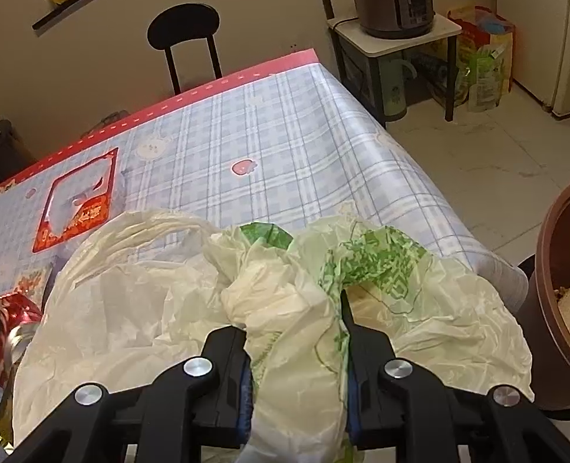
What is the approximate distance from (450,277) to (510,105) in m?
1.612

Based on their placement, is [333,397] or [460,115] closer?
[333,397]

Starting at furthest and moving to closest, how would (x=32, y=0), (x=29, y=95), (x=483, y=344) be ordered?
(x=29, y=95)
(x=32, y=0)
(x=483, y=344)

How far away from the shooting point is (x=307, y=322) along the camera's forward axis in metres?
0.104

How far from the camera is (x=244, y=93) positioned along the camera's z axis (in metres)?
0.510

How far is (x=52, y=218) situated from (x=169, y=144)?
0.197 m

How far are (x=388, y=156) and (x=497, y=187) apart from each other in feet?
3.389

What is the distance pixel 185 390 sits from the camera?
73mm

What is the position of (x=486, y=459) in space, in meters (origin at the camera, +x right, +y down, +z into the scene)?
(0.042, 0.050, 0.057)

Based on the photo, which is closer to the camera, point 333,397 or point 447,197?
point 333,397

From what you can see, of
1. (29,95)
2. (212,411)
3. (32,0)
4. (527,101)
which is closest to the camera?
(212,411)

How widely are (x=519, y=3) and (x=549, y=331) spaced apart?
1500 millimetres

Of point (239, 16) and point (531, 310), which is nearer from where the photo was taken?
point (531, 310)

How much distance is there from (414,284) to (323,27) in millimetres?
1473

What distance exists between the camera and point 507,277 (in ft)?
0.847

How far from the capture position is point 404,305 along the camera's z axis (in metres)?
0.119

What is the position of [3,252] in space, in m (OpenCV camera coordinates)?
(-0.484, 0.045, 0.485)

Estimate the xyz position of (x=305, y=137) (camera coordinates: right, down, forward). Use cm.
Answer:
(2.4, -10.9, 41.1)

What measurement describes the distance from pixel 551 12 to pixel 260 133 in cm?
132.7

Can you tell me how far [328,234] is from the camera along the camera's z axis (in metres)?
0.139

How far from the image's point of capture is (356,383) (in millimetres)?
80

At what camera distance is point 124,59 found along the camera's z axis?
117.8 centimetres

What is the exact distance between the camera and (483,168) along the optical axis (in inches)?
46.53
